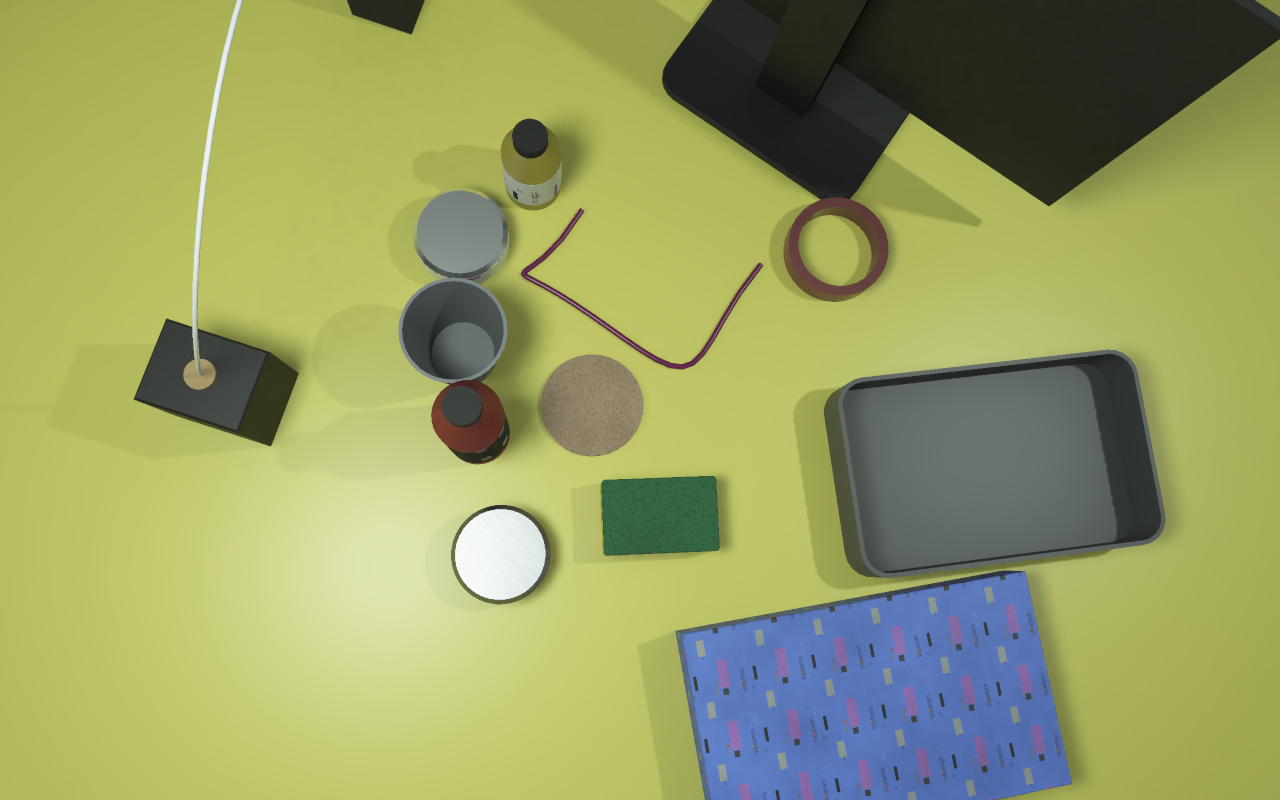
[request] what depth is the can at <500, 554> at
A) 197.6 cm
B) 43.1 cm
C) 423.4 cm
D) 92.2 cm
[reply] D
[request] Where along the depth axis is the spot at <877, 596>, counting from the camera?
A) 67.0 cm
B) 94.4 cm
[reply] B
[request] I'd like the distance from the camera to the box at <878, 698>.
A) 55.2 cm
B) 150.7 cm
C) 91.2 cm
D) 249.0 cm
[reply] C
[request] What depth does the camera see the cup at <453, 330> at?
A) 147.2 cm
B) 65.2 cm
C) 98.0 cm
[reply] C
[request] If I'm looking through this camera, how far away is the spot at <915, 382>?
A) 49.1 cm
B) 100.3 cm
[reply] B
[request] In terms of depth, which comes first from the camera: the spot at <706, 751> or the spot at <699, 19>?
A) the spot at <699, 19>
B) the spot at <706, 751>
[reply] B
